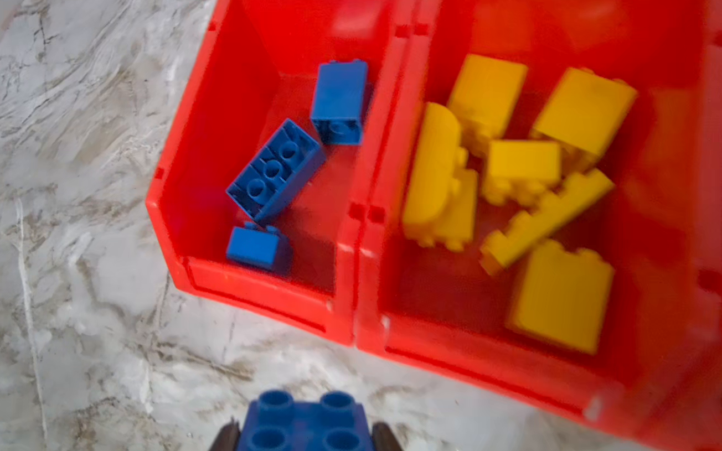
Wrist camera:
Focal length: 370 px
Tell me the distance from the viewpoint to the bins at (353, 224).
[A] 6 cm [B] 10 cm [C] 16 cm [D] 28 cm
C
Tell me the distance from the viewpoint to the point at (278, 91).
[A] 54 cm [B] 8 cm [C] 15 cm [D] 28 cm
D
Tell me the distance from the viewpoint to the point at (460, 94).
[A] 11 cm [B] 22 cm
B
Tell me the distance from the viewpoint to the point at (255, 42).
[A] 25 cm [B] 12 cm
A
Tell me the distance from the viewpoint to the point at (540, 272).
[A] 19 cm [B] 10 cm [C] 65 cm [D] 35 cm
A
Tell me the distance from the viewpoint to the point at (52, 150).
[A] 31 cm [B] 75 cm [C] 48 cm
A
